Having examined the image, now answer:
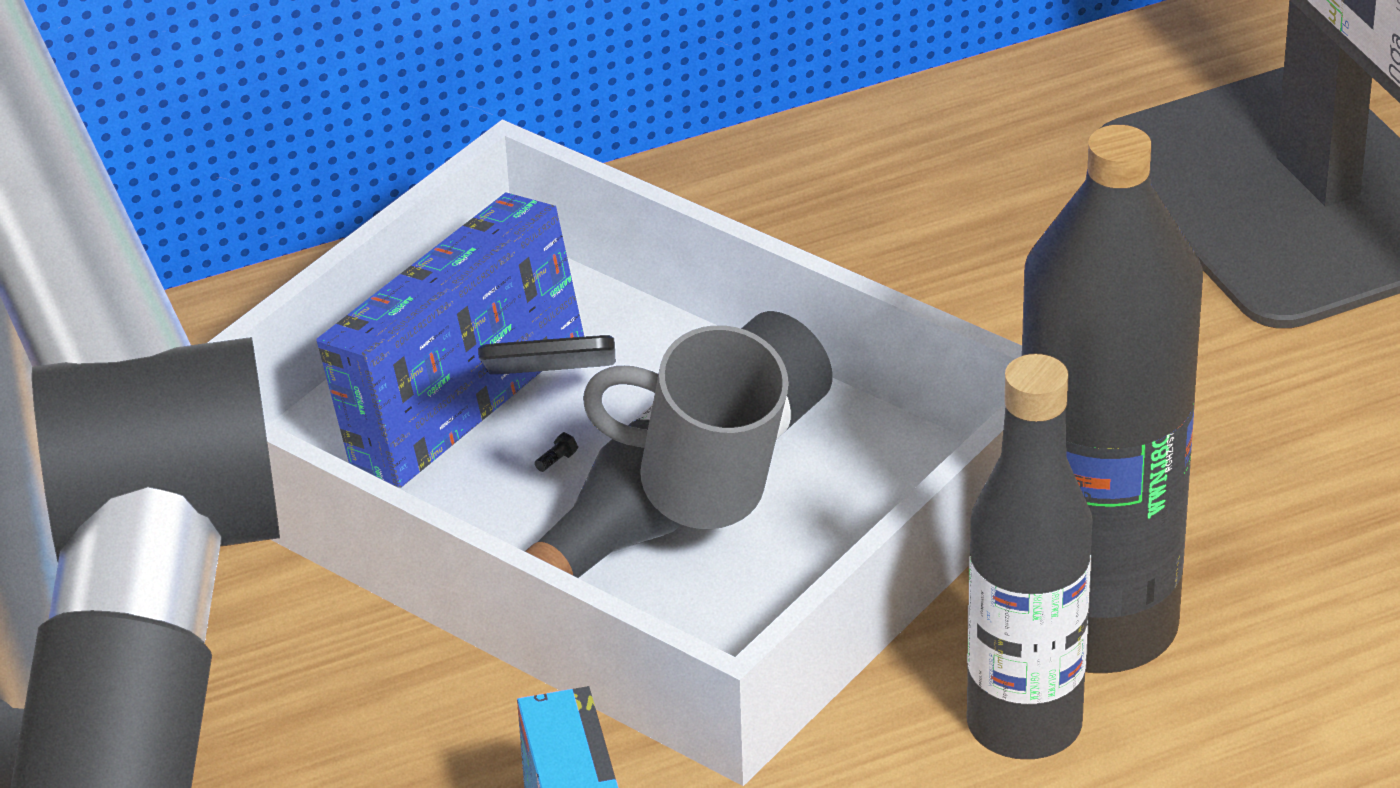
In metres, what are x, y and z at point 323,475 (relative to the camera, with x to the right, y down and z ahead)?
(-0.200, 0.043, 2.058)

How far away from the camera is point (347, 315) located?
2129mm

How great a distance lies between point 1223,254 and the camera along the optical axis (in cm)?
228.0

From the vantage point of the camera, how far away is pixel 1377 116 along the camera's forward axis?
2383 millimetres

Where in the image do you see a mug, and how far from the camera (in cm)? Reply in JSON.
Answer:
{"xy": [691, 451], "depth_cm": 199.8}

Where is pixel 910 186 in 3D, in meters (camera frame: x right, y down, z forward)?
(0.128, -0.126, 2.357)

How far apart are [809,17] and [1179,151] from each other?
0.29 metres

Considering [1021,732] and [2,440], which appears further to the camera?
[1021,732]

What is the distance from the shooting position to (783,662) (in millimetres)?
1955

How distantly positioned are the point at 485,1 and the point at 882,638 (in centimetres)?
57.2

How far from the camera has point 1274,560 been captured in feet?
6.85

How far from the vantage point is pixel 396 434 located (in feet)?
6.98

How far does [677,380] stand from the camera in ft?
6.69

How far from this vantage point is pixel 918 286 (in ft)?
7.48

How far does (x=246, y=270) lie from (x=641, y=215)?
24.9cm

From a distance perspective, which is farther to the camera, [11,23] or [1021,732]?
[1021,732]

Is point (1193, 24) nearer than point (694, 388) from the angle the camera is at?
No

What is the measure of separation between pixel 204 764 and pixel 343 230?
557 mm
